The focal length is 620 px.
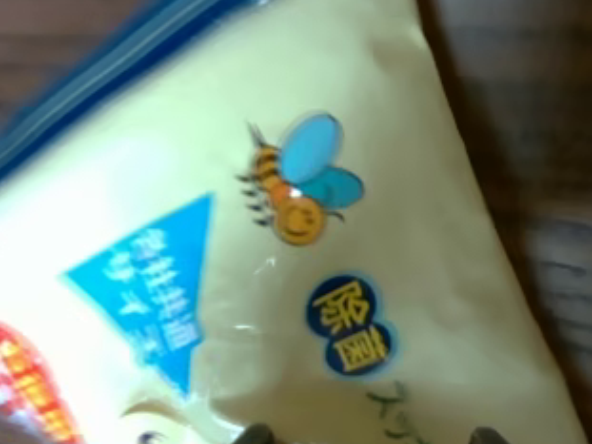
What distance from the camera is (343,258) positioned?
0.120m

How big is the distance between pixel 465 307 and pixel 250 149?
0.171 ft

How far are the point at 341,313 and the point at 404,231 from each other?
0.83 inches

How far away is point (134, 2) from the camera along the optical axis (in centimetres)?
11.8

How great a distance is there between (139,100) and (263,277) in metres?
0.042

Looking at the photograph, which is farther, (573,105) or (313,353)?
(313,353)

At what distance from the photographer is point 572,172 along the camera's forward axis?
4.03 inches

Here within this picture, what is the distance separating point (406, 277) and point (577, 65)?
5.0 centimetres

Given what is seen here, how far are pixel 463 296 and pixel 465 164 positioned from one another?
2.7 cm

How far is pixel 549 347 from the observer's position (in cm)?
11.9

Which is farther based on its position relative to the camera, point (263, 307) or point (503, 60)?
point (263, 307)

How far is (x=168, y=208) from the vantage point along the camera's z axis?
127 millimetres

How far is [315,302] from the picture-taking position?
0.405ft

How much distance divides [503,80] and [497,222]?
0.026 metres

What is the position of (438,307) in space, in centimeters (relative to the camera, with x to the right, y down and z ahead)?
(2.9, 1.7, 12.1)

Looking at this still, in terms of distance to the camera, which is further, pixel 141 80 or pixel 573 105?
pixel 141 80

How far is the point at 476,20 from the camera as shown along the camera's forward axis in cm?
9.7

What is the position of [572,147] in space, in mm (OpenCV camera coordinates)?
(47, -13, 101)

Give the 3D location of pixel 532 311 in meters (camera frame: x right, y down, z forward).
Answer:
(0.047, 0.018, 0.117)

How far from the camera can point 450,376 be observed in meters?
0.125

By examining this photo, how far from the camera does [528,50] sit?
9.6cm
